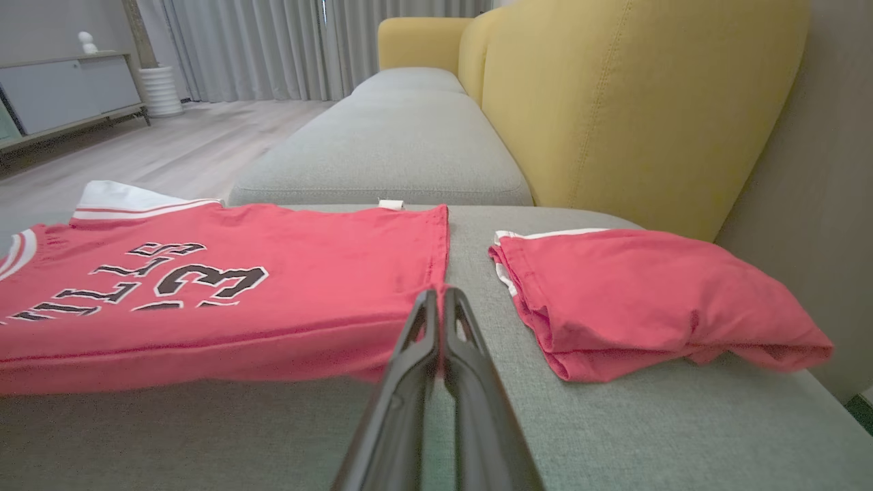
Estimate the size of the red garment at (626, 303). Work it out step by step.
True size ≈ 18.2 cm
Endpoints: (516, 307), (795, 299)
Apparent size = sqrt((795 - 516)^2 + (307 - 299)^2) = 279 px
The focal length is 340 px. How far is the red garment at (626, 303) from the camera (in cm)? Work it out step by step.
Distance = focal length * true size / apparent size = 340 * 18.2 / 279 = 22.2 cm
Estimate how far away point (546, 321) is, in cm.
22.2
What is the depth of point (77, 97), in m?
1.838
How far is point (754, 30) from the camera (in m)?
0.394
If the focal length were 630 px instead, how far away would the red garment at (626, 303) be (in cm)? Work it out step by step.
Distance = focal length * true size / apparent size = 630 * 18.2 / 279 = 41.1 cm
